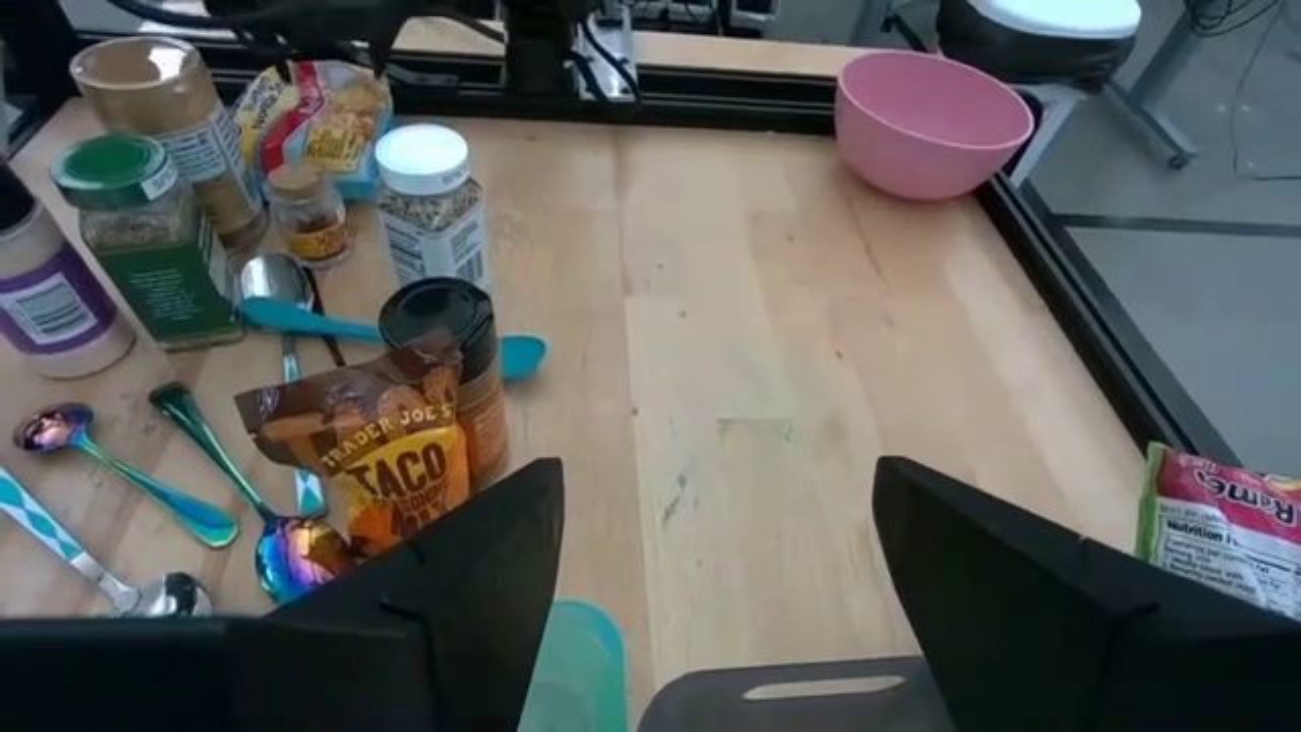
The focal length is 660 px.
Does the white lid at (421, 151) fit in 0.02 meters of space side to side? Format: JSON
=> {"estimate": false}
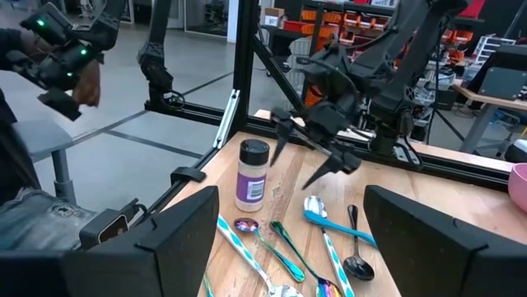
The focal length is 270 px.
Does the purple-labelled jar at (251, 163) fit in 0.02 meters of space side to side? Format: JSON
=> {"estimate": false}
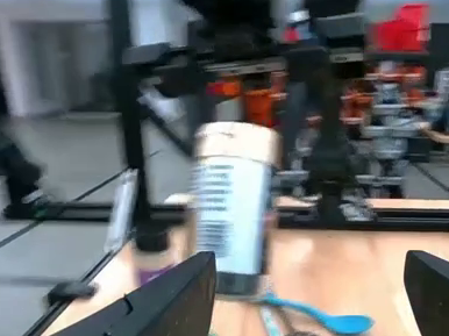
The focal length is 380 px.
Does the printed white label at (230, 179) fit in 0.05 meters of space side to side? Format: JSON
=> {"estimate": true}
